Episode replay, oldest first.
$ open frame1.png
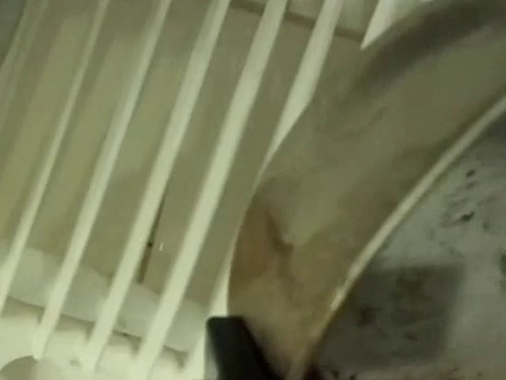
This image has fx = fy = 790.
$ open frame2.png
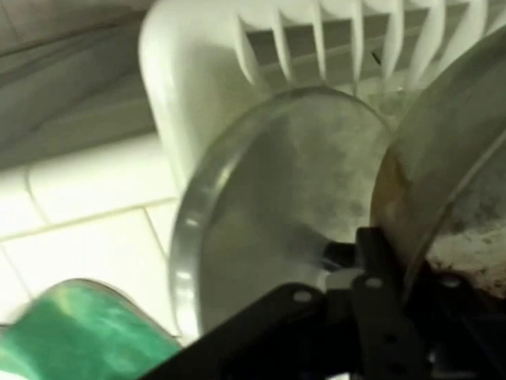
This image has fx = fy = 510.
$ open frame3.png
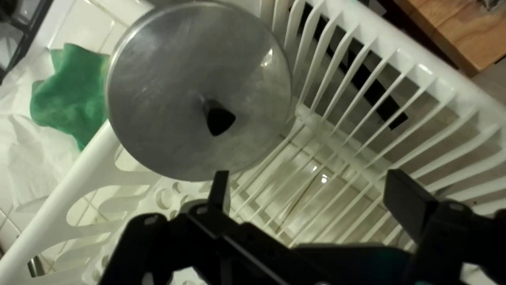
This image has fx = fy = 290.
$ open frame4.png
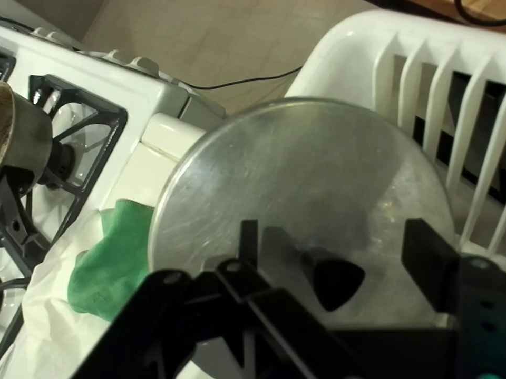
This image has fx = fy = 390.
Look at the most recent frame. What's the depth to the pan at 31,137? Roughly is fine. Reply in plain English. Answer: About 49 cm.
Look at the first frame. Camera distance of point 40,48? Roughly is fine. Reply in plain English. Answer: Roughly 22 cm.
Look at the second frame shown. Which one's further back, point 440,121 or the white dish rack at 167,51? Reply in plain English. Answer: Probably the white dish rack at 167,51.
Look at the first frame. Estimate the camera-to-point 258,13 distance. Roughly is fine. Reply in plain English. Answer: Point 258,13 sits about 23 cm away.
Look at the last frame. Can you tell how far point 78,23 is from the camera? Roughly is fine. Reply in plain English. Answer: 289 cm or so.
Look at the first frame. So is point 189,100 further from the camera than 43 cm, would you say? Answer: no
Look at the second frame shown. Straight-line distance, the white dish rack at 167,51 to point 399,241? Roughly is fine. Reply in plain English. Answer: Approximately 12 cm.
